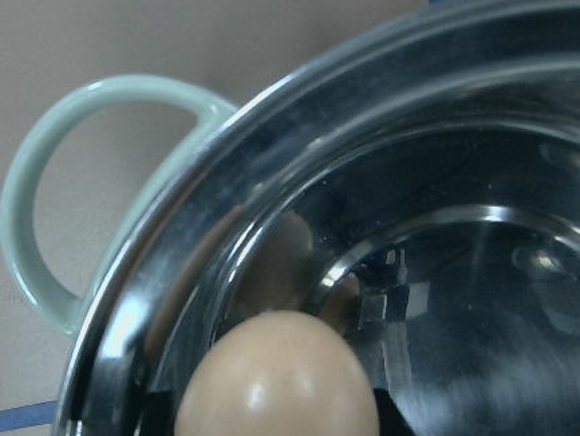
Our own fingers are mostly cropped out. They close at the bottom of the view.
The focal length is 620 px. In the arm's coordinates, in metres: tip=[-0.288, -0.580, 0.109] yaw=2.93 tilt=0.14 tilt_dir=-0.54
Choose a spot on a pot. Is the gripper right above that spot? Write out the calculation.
Pot: pixel (430, 191)
Going straight down, the gripper lands at: (266, 428)
Gap right in the picture ≈ 0.051 m
Gap up in the picture ≈ 0.059 m
Picture right, in the arm's axes = (cos(yaw), sin(yaw)) = (cos(2.93), sin(2.93)) = (-0.978, 0.210)
Picture up, in the arm's axes = (-sin(yaw), cos(yaw)) = (-0.210, -0.978)
Move = gap right × picture right + gap up × picture up = 0.051 × (-0.978, 0.210) + 0.059 × (-0.210, -0.978) = (-0.062, -0.047) m
Target = tip + move = (-0.288, -0.580) + (-0.062, -0.047) = (-0.350, -0.627) m
Distance to move = √((-0.062)² + (-0.047)²) = 0.078 m
Lined up (within 0.02 m)? 0.078 ≥ 0.02, so no
